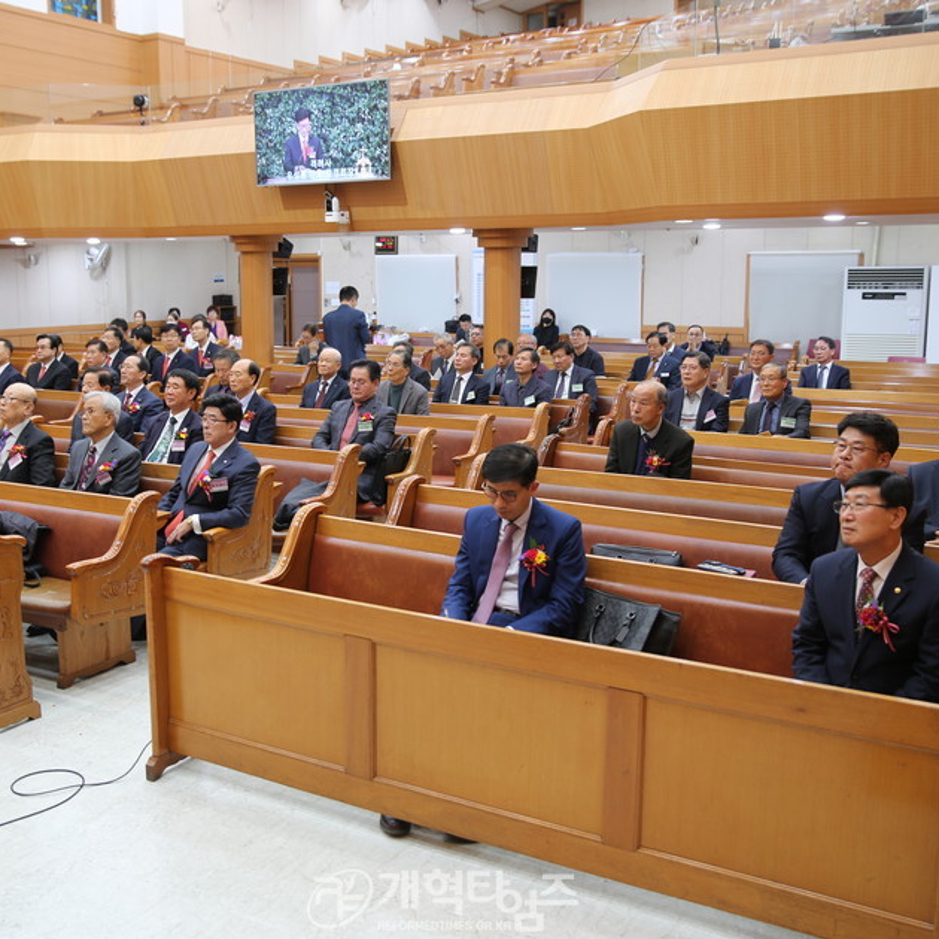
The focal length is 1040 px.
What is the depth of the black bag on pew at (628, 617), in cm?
350.4
